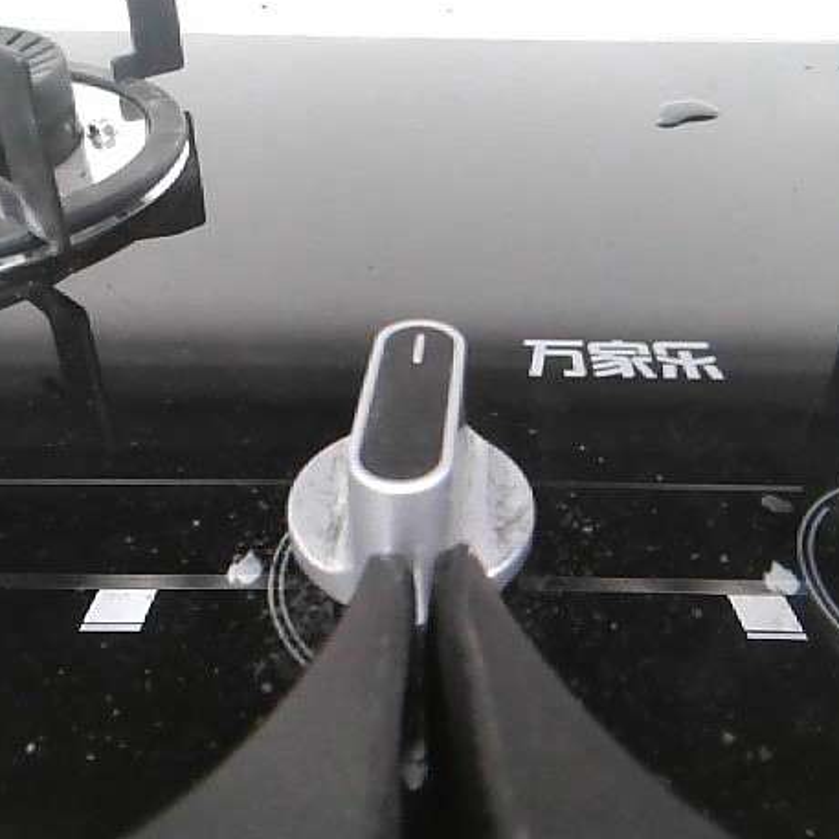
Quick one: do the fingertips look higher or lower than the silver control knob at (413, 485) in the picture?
In the picture, the fingertips appear lower than the silver control knob at (413, 485).

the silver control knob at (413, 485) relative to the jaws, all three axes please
1 millimetre left; 10 millimetres up; 18 millimetres forward.

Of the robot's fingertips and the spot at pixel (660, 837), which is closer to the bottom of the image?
The spot at pixel (660, 837) is closer to the bottom edge than the robot's fingertips.

